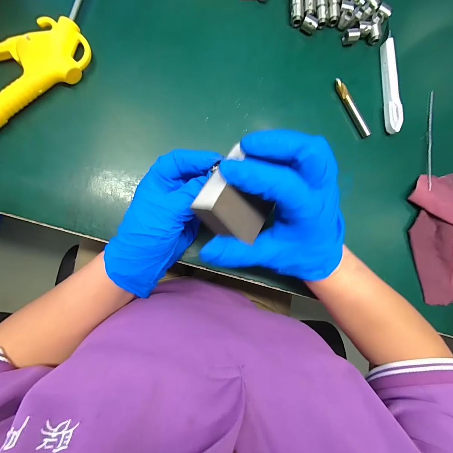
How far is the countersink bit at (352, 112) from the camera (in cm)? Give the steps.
Opposite edges: (335, 78), (367, 137)
Actual size: about 8.5 cm
Size in the image = sqrt((367 - 335)^2 + (137 - 78)^2) = 67 px
Focal length: about 240 px
Depth = focal length * actual size / size in the image = 240 * 8.5 / 67 = 30.4 cm
